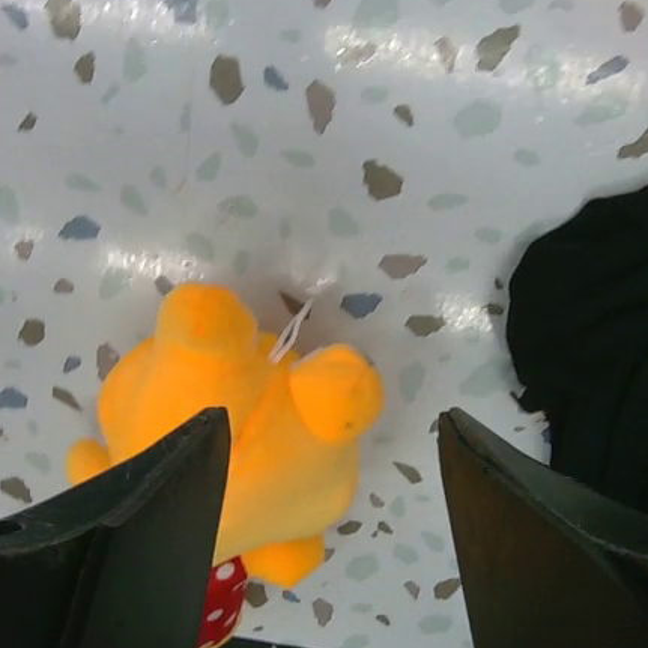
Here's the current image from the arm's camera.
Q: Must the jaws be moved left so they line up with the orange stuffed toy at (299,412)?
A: yes
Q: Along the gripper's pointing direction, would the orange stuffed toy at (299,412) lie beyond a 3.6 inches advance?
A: no
